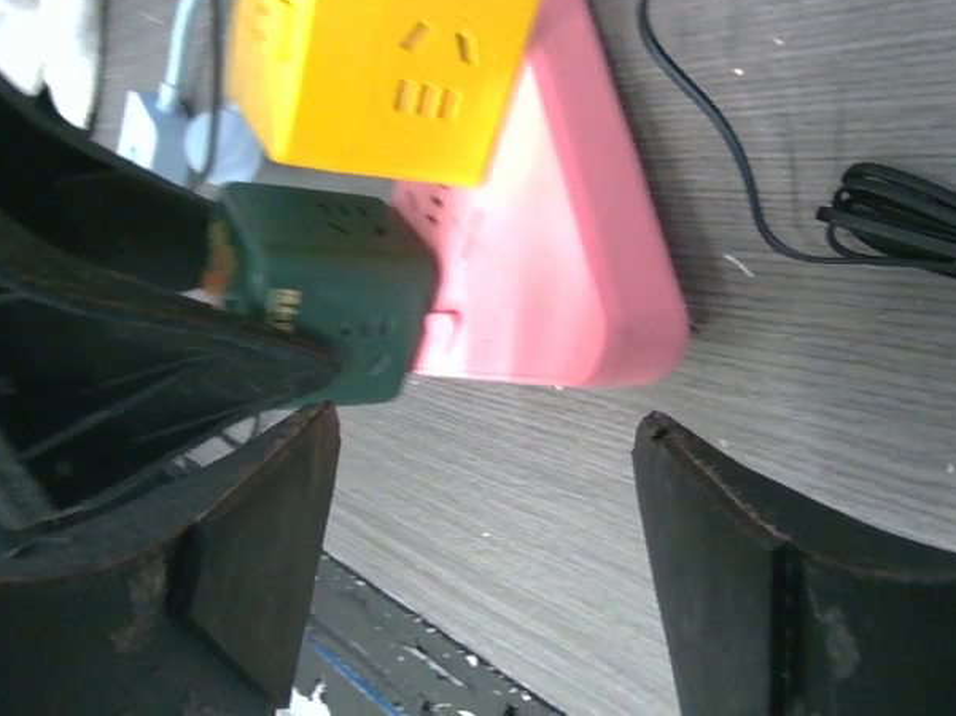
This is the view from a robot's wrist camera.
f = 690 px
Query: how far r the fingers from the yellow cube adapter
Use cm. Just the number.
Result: 9.1
